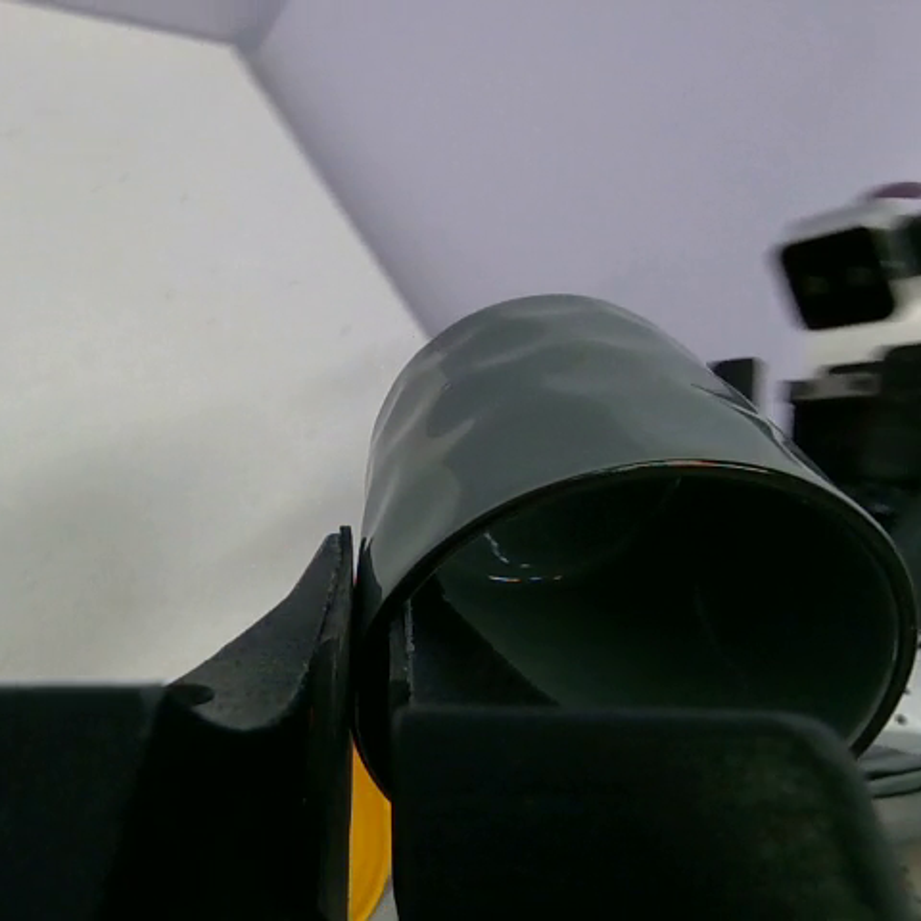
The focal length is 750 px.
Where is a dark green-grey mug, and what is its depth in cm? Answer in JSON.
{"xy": [626, 532], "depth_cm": 18.4}
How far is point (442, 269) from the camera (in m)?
0.830
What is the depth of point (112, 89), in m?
0.654
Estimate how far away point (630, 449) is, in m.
0.106
